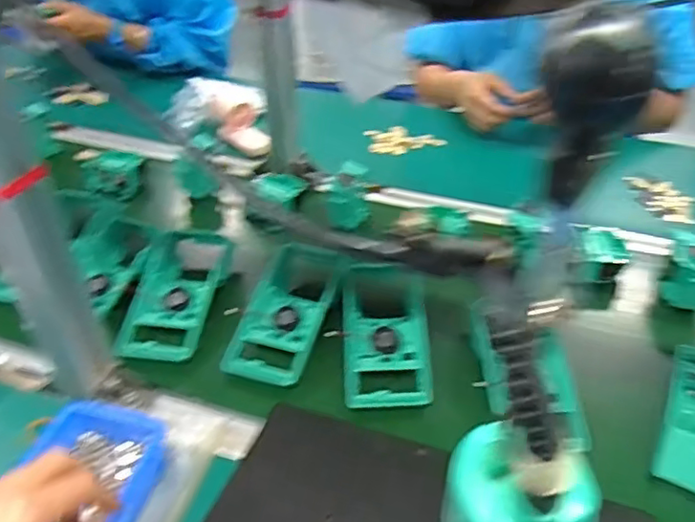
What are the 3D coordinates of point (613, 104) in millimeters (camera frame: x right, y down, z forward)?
(501, -295, 1106)

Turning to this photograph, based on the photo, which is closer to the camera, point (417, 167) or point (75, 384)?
point (75, 384)

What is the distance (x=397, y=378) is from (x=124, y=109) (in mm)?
972

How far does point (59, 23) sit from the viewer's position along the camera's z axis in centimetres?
115.1

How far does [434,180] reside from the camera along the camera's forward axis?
3.804 feet

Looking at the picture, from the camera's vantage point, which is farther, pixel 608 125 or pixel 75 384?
pixel 608 125

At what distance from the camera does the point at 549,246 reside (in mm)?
755

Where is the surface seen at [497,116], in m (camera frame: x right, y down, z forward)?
(0.251, -0.243, 0.994)

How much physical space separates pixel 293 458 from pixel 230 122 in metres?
0.61

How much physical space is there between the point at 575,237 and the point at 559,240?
22 mm

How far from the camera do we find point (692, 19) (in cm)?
99.2

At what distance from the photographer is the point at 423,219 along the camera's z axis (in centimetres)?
79.3

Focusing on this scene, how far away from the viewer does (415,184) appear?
1.14m

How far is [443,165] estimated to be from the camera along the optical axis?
1.16 m

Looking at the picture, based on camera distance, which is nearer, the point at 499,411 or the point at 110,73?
the point at 499,411

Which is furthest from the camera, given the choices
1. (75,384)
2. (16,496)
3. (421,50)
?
(421,50)

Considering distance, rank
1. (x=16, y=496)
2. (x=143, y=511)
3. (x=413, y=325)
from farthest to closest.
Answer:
(x=413, y=325) > (x=143, y=511) > (x=16, y=496)

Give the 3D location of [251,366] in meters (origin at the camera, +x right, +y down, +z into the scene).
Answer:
(-0.099, 0.110, 0.650)

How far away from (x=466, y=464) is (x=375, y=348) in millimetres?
482

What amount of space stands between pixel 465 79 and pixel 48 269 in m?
0.75

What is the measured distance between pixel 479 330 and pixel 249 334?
9.71 inches

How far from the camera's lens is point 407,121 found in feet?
3.72

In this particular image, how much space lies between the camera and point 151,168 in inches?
36.32
